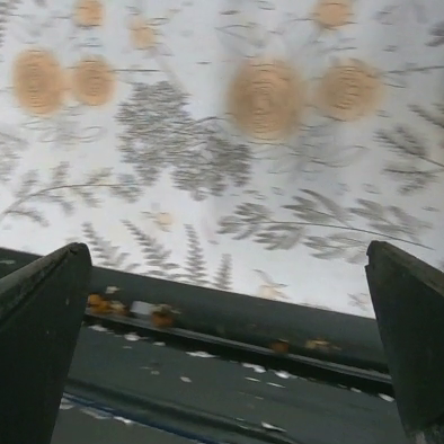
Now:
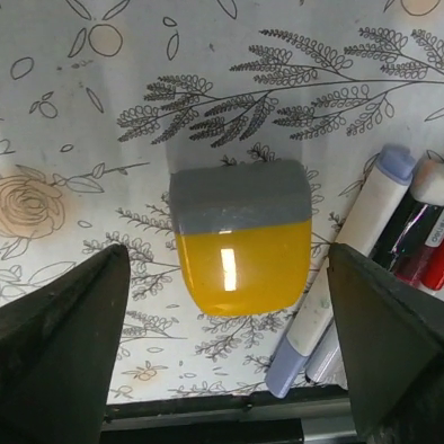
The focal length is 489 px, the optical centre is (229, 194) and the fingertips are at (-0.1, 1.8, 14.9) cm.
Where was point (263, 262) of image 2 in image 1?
out of view
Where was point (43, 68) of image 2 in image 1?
out of view
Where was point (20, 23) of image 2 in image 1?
out of view
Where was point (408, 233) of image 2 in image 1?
out of view
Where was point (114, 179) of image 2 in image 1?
[416, 78]
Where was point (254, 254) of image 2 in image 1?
out of view
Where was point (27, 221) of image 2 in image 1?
[343, 105]
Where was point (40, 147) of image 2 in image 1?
[373, 45]
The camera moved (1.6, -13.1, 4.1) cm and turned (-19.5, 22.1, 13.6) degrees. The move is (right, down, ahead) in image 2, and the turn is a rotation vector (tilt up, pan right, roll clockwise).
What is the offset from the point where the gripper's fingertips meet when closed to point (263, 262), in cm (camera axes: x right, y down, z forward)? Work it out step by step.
In image 1: out of view, so can't triangulate
Depth by eye ≈ 15.6 cm
Right of the camera = (x - centre x) · depth / focal length = (263 - 229) · 15.6 / 489 = 1.1 cm
Down from the camera = (y - centre y) · depth / focal length = (262 - 194) · 15.6 / 489 = 2.2 cm
From the fingertips = (right, down, depth) - fingertips = (1.1, 2.2, 15.6) - (-0.1, 1.8, 14.9) = (1.2, 0.4, 0.7) cm
Would the fingertips close on that exact spot? yes
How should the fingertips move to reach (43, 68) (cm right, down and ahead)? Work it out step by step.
In image 1: out of view, so can't triangulate
Depth by eye ≈ 13.9 cm
Right of the camera = (x - centre x) · depth / focal length = (43 - 229) · 13.9 / 489 = -5.3 cm
Down from the camera = (y - centre y) · depth / focal length = (68 - 194) · 13.9 / 489 = -3.6 cm
From the fingertips = (right, down, depth) - fingertips = (-5.3, -3.6, 13.9) - (-0.1, 1.8, 14.9) = (-5.2, -5.4, -1.0) cm
Would the fingertips close on that exact spot? no
